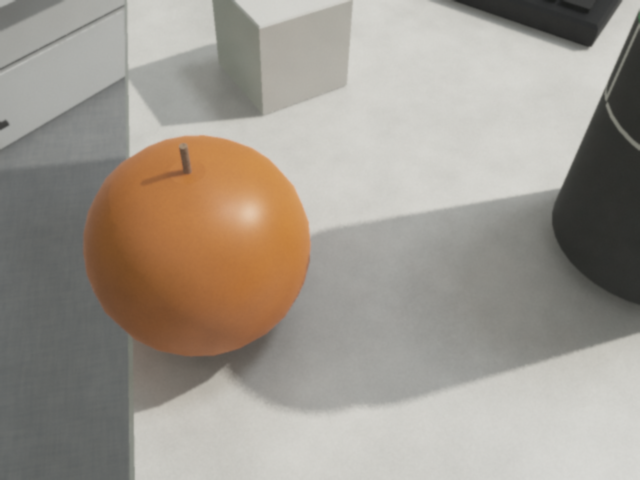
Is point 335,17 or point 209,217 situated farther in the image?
point 335,17

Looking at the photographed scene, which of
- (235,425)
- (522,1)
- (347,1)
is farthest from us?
(522,1)

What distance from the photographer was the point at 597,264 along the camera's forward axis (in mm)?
246

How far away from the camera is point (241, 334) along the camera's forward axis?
0.20 meters

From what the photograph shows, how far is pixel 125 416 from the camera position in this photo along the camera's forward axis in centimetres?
86.0

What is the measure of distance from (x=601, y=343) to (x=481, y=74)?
0.16 metres

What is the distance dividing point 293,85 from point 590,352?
177 mm

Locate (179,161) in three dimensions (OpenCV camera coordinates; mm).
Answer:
(-42, -24, 199)

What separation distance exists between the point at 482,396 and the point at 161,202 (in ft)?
0.41

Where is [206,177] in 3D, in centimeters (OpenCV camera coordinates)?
(-3.4, -1.9, 19.5)

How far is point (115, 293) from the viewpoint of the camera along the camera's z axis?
194mm

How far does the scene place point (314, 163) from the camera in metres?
0.30

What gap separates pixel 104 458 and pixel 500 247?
0.70 meters

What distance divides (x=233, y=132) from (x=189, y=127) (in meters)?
0.02

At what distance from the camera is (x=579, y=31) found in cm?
36.1

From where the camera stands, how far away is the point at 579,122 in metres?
0.32

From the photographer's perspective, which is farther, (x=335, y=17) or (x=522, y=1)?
(x=522, y=1)

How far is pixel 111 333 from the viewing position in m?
0.94

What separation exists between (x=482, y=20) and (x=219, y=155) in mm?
239

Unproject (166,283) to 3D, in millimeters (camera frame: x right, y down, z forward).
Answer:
(-44, 12, 187)

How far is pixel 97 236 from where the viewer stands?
19.6 cm

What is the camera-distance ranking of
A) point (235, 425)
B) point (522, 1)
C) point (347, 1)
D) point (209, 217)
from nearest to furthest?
point (209, 217) < point (235, 425) < point (347, 1) < point (522, 1)

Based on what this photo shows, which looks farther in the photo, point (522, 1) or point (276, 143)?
point (522, 1)
